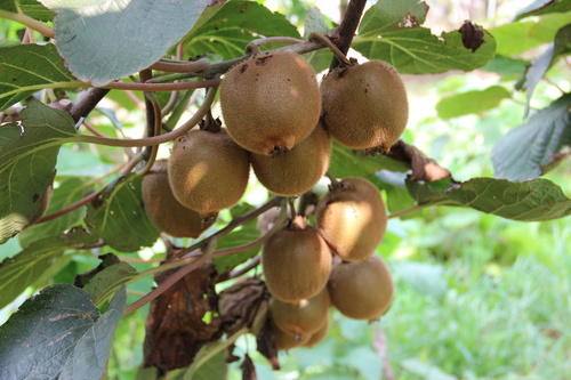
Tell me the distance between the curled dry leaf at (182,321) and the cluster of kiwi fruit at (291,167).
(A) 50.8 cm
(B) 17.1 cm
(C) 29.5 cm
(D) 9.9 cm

(B) 17.1 cm

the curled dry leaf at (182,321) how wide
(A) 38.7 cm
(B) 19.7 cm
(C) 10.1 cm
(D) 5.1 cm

(D) 5.1 cm

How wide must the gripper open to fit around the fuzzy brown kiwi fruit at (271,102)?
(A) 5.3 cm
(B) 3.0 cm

(A) 5.3 cm

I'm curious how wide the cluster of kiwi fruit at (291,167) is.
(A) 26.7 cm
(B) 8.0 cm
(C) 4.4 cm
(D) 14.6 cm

(D) 14.6 cm

